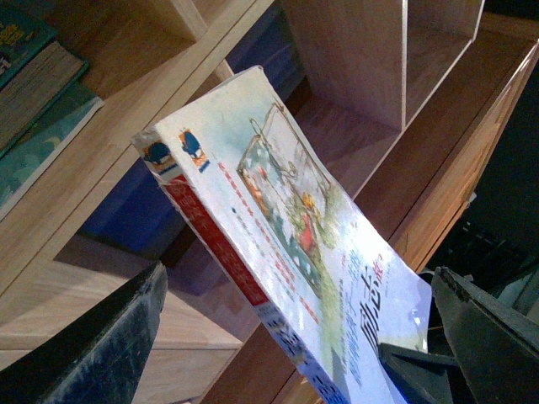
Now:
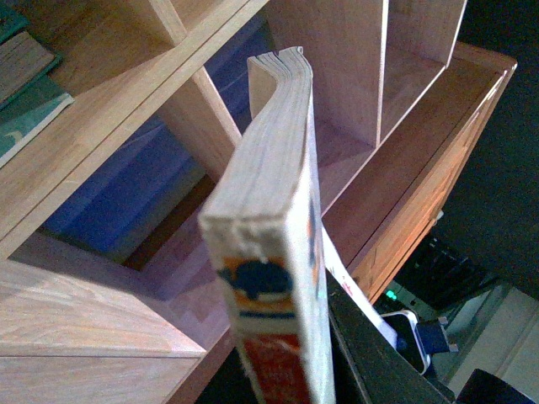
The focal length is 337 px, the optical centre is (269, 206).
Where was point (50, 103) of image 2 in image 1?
[82, 107]
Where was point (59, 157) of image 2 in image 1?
[95, 159]
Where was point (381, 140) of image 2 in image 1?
[407, 123]
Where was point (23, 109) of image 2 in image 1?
[58, 116]
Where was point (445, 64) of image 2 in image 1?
[471, 37]
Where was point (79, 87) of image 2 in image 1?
[108, 90]
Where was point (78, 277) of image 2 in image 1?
[117, 275]
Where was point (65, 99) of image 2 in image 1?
[96, 103]
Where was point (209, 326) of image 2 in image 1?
[243, 318]
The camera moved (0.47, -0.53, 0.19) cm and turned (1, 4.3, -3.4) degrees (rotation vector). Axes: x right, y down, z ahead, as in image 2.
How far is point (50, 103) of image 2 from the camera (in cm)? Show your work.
Same point in image 1: (82, 107)
Lens distortion: small
Without the rotation = (82, 107) rotated by (-1, -4.3, 3.4) degrees = (55, 97)
Parallax in y = 97 − 103 = -6 px, too small to triangulate
Depth by eye ≈ 30.3 cm
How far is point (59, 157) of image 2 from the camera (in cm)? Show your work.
Same point in image 1: (95, 159)
Lens distortion: small
Without the rotation = (95, 159) rotated by (-1, -4.3, 3.4) degrees = (65, 152)
Parallax in x = 65 − 59 = 6 px, too small to triangulate
Depth by eye ≈ 28.4 cm
